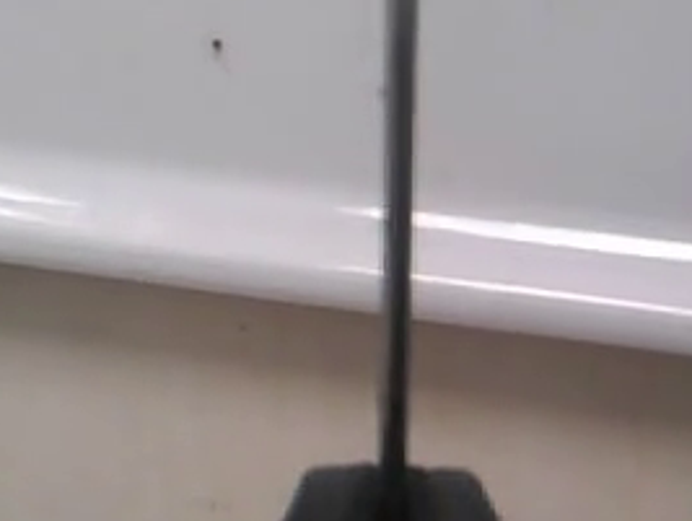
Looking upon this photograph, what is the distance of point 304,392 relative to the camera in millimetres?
214

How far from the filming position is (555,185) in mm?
204

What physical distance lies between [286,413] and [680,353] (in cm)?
6.5

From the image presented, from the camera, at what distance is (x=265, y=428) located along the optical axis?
215 millimetres

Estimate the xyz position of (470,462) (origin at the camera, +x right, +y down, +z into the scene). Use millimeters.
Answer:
(20, 33, 208)

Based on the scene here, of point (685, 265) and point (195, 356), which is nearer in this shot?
point (685, 265)

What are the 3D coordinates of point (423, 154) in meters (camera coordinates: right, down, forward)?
(0.013, -0.017, 0.209)

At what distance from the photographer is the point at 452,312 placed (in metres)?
0.20

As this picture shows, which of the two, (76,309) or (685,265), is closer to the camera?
(685,265)

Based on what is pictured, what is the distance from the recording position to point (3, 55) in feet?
0.73

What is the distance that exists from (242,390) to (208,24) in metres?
0.06

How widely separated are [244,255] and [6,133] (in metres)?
0.05

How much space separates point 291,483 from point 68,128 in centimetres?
7.2

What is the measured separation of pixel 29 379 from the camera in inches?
8.85

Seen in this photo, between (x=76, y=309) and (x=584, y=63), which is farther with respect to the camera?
(x=76, y=309)

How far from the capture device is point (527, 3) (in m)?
0.20

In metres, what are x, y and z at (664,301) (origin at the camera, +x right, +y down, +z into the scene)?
(0.049, 0.006, 0.194)

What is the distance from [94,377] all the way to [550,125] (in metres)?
0.09

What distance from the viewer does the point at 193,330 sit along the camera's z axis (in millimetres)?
218

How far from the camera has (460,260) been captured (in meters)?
0.20

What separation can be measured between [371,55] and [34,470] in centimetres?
9.2
